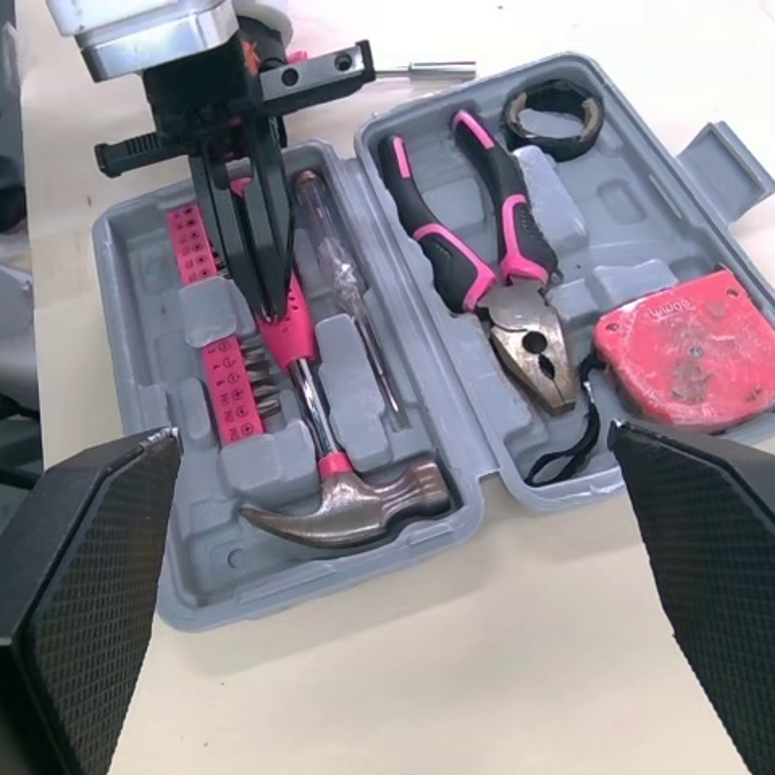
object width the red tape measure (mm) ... 58
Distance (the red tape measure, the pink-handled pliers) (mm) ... 72
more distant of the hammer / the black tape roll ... black tape roll
